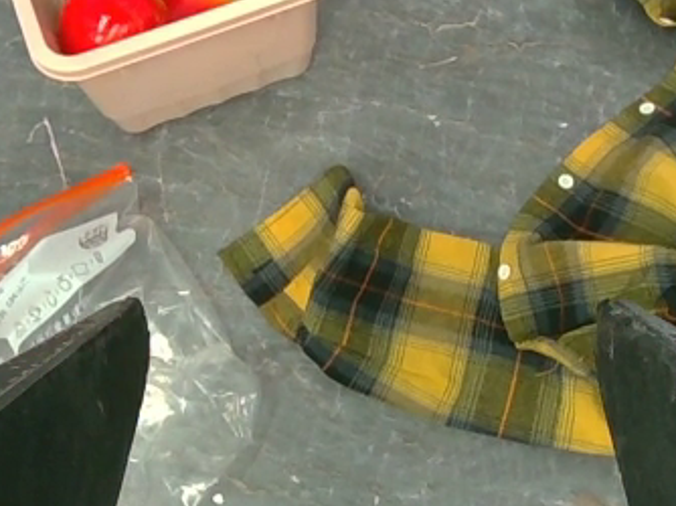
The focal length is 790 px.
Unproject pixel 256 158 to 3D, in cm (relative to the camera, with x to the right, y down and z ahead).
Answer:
(-6.6, -7.7, 65.0)

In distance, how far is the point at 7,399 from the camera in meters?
0.098

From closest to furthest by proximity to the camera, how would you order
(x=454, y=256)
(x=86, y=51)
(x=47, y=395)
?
(x=47, y=395) → (x=86, y=51) → (x=454, y=256)

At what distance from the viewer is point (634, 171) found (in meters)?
0.600

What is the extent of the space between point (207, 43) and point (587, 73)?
32.9 centimetres

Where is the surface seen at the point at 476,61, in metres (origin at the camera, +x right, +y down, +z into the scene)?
(0.120, -0.166, 0.673)

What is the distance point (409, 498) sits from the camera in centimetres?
56.2

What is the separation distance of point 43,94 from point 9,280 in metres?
0.200

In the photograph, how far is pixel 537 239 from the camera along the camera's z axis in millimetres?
597

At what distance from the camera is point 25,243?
587 mm

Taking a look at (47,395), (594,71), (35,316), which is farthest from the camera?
(594,71)

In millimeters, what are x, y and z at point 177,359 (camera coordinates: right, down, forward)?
(-119, 79, 598)

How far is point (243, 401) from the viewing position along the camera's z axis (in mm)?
585

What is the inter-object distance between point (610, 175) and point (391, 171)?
175 mm

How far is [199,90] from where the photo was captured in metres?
0.616

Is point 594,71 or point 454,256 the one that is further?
point 594,71

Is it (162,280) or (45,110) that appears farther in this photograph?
(45,110)

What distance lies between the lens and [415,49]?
26.72 inches

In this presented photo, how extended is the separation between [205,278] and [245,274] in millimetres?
32

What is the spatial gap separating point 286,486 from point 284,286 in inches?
5.72

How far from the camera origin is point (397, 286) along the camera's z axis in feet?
1.960

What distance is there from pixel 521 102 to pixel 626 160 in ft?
0.336

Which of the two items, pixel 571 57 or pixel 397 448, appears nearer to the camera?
pixel 397 448
